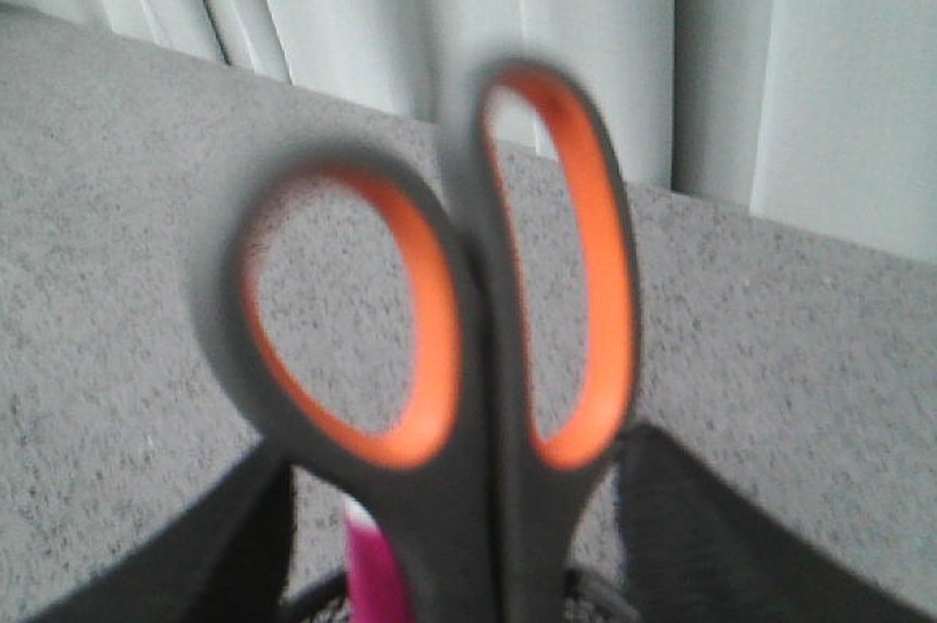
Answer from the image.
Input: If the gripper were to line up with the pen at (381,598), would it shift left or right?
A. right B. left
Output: B
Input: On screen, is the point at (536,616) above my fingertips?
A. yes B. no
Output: B
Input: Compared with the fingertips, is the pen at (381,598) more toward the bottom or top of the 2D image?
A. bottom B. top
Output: A
